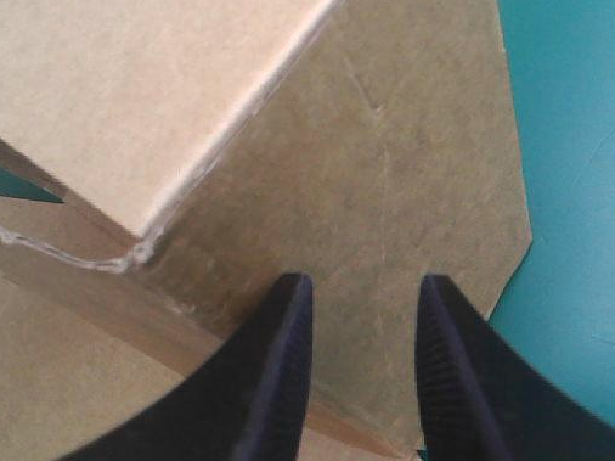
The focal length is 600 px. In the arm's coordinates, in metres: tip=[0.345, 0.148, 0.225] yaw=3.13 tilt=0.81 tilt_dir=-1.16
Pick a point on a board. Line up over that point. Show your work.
Board: pixel (372, 175)
Spot straight below the gripper: (495, 355)
Offset right in the picture ~ 0.004 m
Offset up in the picture ~ 0.029 m
Picture right, in the arm's axes = (cos(yaw), sin(yaw)) = (cos(3.13), sin(3.13)) = (-1.000, 0.012)
Picture up, in the arm's axes = (-sin(yaw), cos(yaw)) = (-0.012, -1.000)
Move = offset right * picture right + offset up * picture up = 0.004 * (-1.000, 0.012) + 0.029 * (-0.012, -1.000) = (-0.004, -0.029) m
Goal = tip + move = (0.345, 0.148) + (-0.004, -0.029) = (0.341, 0.119) m
Length of the move = sqrt((-0.004)**2 + (-0.029)**2) = 0.029 m
Lined up already (within 0.02 m)? 0.029 >= 0.02, so no
